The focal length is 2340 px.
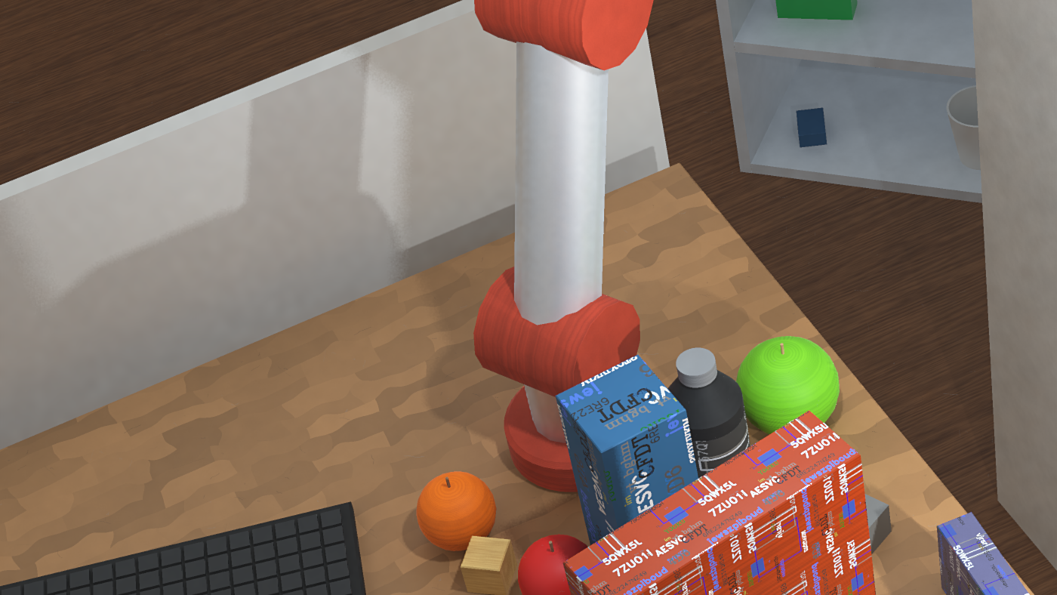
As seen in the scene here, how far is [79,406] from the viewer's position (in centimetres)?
212.7

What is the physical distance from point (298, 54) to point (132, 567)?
5.806 feet

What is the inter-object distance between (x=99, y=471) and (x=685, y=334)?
51.5cm

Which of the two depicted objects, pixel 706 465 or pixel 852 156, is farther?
pixel 852 156

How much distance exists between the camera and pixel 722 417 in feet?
5.86

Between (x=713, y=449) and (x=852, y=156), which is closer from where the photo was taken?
(x=713, y=449)

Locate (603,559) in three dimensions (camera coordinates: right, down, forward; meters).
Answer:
(0.046, 0.160, 1.428)

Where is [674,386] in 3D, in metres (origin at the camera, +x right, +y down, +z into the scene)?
(0.112, 0.069, 1.799)

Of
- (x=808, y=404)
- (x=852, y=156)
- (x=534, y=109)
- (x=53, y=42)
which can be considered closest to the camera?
(x=534, y=109)

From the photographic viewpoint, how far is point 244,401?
203.5 cm

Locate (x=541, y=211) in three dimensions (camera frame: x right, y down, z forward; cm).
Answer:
(1.0, -6.5, 176.0)

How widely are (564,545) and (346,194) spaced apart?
47.3 centimetres

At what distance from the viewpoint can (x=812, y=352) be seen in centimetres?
186.1

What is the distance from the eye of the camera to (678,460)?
1695mm

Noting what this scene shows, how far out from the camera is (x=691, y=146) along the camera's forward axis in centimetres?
324.6

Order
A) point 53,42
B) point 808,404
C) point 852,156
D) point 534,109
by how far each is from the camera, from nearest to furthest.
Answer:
point 534,109 < point 808,404 < point 852,156 < point 53,42

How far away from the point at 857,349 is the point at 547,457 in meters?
1.10

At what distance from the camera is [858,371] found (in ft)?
9.45

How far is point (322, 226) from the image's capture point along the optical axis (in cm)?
211.7

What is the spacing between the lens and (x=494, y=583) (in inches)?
71.51

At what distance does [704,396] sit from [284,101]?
19.07 inches

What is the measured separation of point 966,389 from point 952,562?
3.765 ft
